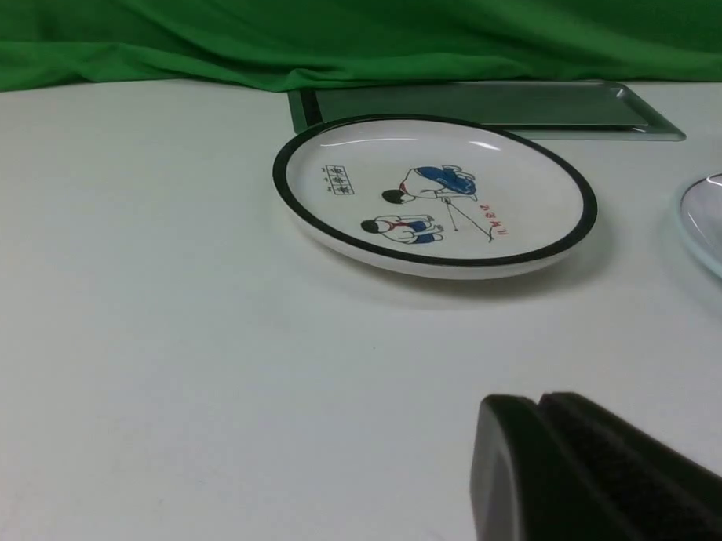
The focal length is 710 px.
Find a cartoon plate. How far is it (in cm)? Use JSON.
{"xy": [434, 197], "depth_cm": 45.0}
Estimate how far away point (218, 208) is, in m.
0.44
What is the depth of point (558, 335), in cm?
35.2
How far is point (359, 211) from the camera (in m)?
0.43
